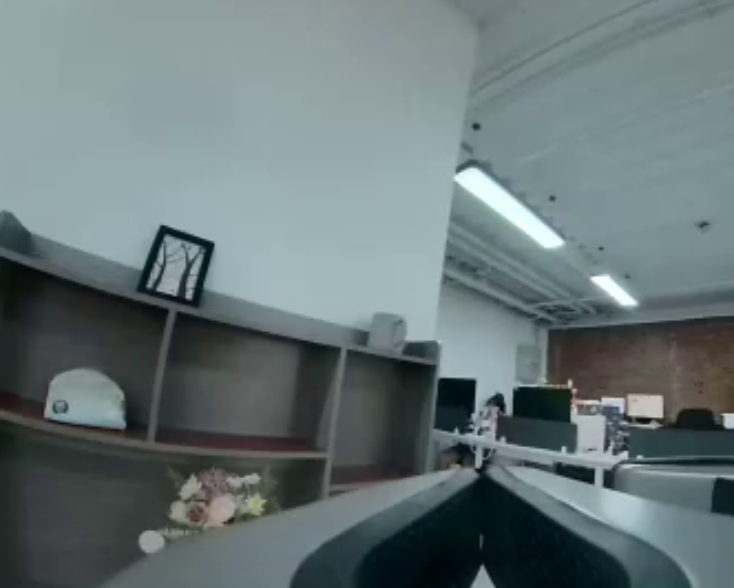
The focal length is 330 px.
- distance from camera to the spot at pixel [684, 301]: 3.548 meters
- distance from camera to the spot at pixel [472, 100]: 1.830 meters
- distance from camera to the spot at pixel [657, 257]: 2.909 meters
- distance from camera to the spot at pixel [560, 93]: 1.585 meters
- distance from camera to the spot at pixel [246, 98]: 0.767 meters
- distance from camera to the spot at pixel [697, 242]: 2.367 meters
